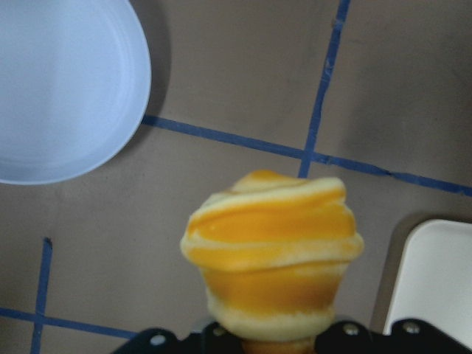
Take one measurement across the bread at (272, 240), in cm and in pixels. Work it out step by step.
Actual size ≈ 6.3 cm
Edges: (244, 177), (317, 338)
Apparent size = √((317 − 244)² + (338 − 177)²) = 177 px
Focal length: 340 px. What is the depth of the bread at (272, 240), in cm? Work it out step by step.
Depth = focal length × actual size ÷ apparent size = 340 × 6.3 ÷ 177 = 12.1 cm
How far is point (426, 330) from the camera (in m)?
0.106
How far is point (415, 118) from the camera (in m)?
0.356
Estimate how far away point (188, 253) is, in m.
0.126
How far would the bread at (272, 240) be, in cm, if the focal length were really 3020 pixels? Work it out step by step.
Depth = focal length × actual size ÷ apparent size = 3020 × 6.3 ÷ 177 = 107.5 cm
